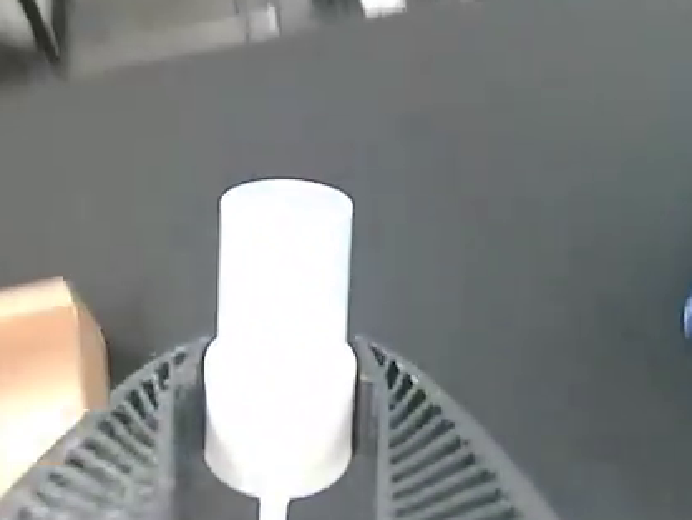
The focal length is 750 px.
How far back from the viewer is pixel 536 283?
374 millimetres

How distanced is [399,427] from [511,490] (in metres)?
0.02

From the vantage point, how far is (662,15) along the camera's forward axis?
44.2 centimetres

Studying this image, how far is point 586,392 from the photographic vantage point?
349 millimetres

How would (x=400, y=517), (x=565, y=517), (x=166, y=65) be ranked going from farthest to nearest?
(x=166, y=65) > (x=565, y=517) > (x=400, y=517)

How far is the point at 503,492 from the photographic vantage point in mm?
94

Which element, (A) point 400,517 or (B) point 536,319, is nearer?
(A) point 400,517

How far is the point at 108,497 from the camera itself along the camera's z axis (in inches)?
3.55

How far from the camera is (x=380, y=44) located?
1.469 ft

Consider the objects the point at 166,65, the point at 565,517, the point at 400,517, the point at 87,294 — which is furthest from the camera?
the point at 166,65

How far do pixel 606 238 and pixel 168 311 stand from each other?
8.77 inches

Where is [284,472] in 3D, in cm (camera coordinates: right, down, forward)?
(-1.0, 3.4, 12.0)

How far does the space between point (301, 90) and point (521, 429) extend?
22.4 cm

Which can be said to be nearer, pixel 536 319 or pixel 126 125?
pixel 536 319

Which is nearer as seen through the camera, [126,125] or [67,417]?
[67,417]

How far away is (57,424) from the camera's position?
13.83 inches

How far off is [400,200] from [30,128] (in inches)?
8.70

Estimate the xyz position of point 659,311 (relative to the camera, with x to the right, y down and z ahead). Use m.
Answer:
(0.148, 0.024, 0.364)

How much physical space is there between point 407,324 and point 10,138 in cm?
25.5

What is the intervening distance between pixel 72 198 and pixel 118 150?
0.125 ft

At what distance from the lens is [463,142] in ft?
1.35

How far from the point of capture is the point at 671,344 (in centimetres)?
35.7

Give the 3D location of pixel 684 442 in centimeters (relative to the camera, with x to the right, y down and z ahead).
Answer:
(14.7, 7.9, 33.7)
